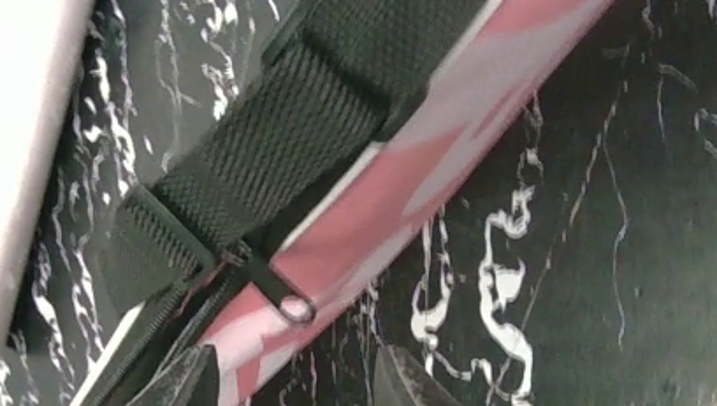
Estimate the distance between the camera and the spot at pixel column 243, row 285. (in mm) 169 millimeters
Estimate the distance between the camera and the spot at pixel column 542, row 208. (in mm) 352 millimeters
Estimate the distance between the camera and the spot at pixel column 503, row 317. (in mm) 364 millimeters
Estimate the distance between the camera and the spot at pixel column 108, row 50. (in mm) 526 millimeters
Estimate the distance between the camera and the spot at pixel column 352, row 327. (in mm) 414 millimeters
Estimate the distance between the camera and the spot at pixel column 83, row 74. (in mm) 542 millimeters
